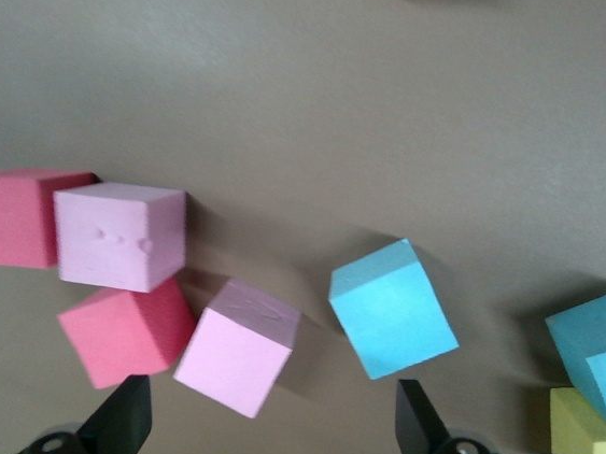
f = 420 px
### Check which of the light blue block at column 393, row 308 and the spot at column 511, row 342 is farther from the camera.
the spot at column 511, row 342

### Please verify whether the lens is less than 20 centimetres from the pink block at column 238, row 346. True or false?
false

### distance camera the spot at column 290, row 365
around 33.3 centimetres

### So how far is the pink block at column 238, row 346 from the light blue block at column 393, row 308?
around 10.1 centimetres

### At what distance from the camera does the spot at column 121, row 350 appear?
around 28.0 centimetres

